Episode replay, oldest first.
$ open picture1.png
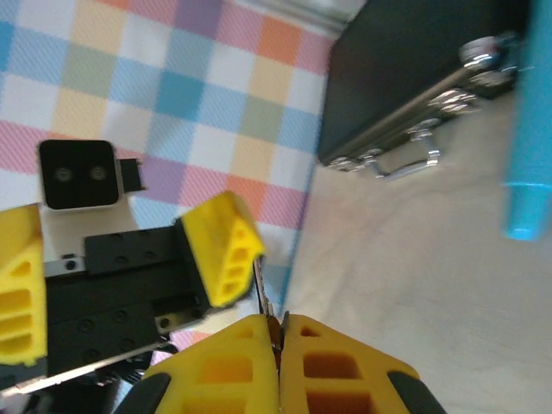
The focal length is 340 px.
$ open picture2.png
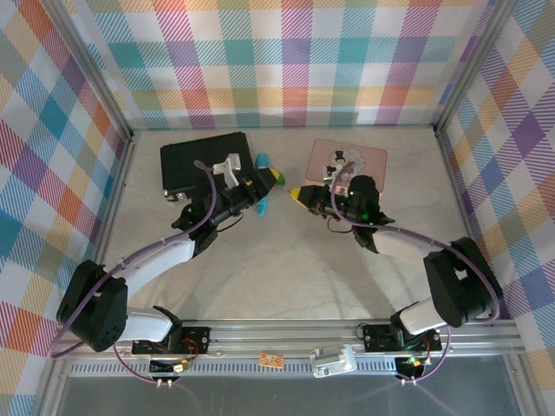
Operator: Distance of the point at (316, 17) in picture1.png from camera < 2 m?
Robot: Yep
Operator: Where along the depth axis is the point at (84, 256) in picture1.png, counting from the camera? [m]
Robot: 0.176
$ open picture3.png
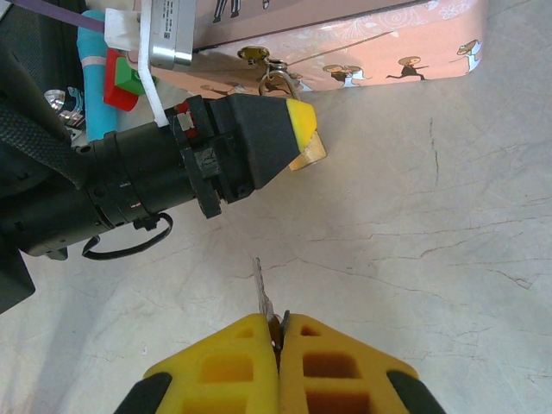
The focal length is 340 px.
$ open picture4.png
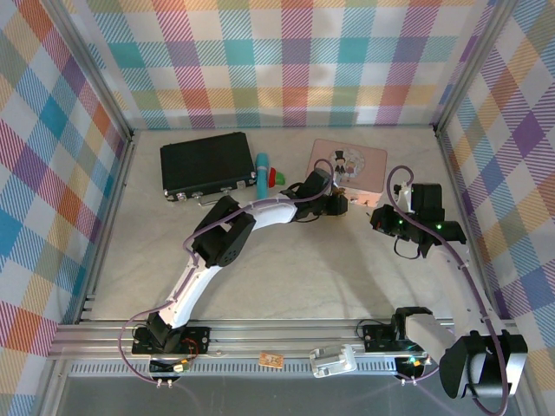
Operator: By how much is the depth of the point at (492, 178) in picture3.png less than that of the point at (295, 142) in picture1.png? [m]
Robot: 0.555
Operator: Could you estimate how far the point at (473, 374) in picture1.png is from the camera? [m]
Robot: 0.260
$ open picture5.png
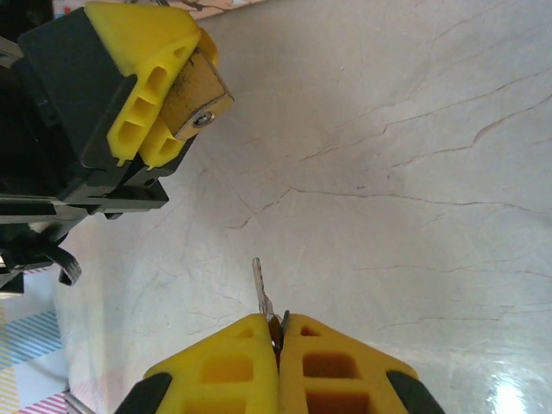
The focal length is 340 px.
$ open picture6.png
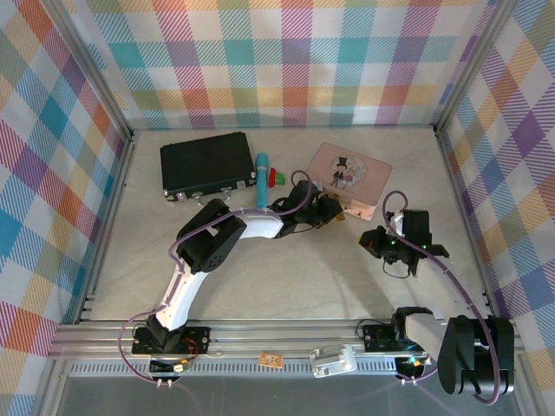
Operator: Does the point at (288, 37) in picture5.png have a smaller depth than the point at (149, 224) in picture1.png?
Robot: Yep
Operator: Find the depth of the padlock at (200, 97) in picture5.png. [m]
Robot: 0.135
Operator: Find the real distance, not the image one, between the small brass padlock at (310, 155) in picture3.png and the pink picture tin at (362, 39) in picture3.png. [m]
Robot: 0.093
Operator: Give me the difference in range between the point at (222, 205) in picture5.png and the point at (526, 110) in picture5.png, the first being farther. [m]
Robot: 0.124
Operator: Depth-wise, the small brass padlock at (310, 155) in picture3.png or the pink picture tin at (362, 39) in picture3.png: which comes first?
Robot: pink picture tin
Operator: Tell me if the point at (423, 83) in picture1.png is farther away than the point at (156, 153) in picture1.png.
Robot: Nope
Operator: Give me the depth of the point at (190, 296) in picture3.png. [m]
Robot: 0.323
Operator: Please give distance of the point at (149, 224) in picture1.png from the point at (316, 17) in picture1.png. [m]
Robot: 0.568
